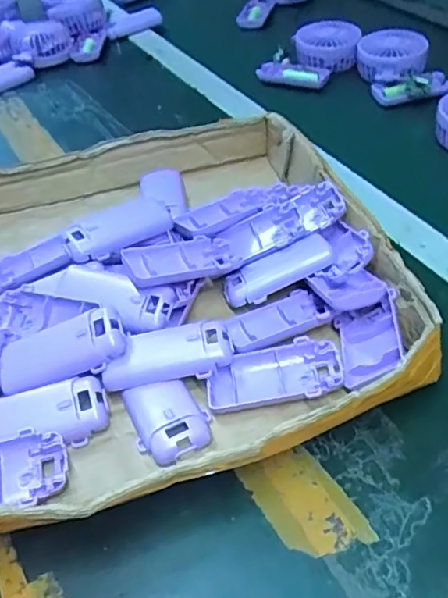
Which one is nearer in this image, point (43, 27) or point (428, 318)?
point (428, 318)

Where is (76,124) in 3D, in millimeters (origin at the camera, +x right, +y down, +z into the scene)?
(-201, -239, 792)

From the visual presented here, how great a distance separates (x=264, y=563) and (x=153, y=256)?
9.84 inches

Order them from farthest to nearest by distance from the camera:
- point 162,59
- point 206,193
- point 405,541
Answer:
point 162,59, point 206,193, point 405,541

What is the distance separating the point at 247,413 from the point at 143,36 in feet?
2.597

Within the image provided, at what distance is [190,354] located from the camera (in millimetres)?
406

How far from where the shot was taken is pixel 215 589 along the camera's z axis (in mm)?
323

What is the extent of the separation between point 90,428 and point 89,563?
0.284 feet

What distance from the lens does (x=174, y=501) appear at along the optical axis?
1.201ft

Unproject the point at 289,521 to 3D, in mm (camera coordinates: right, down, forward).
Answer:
(40, 137, 347)

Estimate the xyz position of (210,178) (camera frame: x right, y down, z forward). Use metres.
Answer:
(-0.015, -0.131, 0.620)

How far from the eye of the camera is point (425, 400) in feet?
1.316

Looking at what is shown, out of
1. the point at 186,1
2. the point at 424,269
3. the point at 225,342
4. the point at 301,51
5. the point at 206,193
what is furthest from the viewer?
the point at 186,1

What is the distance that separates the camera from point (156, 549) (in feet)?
1.125

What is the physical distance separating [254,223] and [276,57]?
420 millimetres

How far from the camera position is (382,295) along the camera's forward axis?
0.420 meters

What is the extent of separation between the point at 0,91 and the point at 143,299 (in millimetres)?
579

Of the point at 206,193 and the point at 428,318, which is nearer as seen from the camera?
the point at 428,318

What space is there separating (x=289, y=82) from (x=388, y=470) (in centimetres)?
60.5

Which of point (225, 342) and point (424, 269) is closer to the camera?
point (225, 342)

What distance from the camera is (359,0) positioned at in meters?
1.006

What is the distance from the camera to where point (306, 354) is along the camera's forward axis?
0.410 meters

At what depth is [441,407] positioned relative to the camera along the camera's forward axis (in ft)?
1.296
